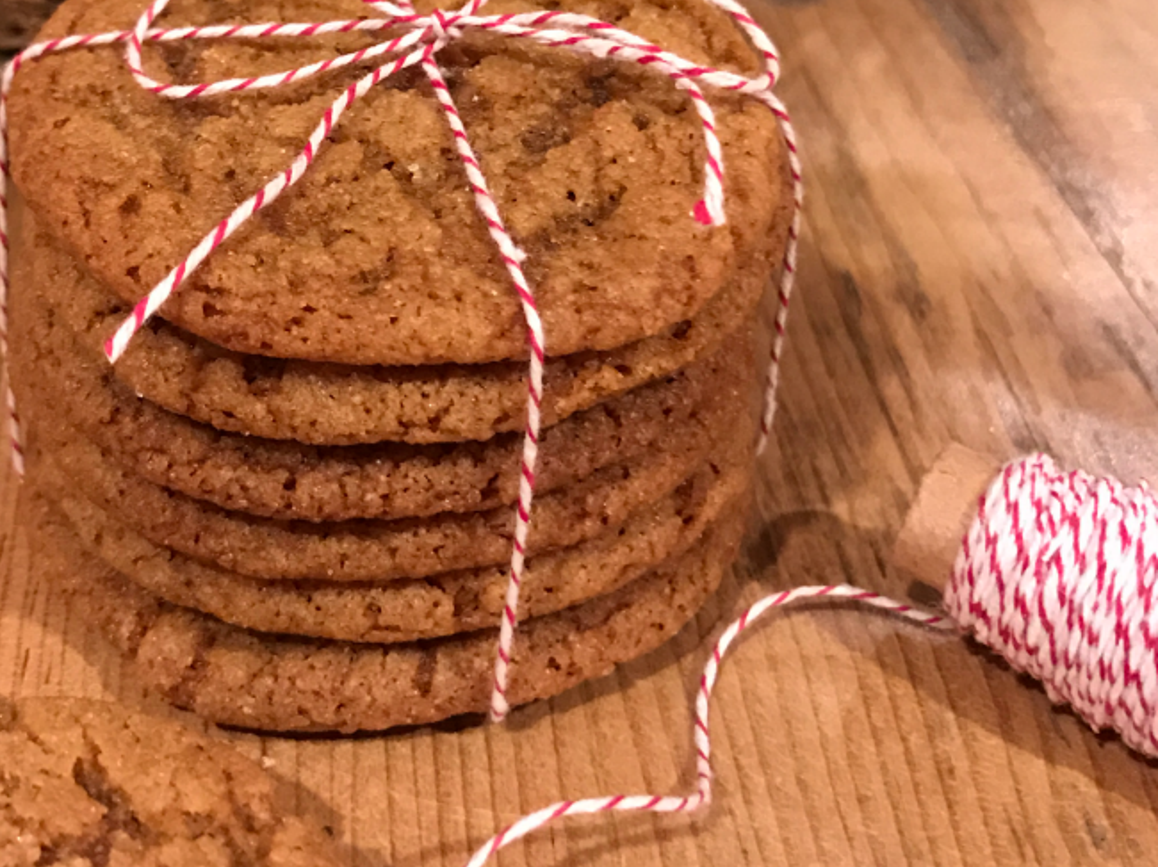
* **the top cookie at [396, 150] z distance from camera:** 0.195 m.
* **the wooden spool at [943, 515] z distance from camera:** 0.208 m.
* **the wooden spool at [943, 515] distance from the top cookie at [396, 150]:** 0.068 m.
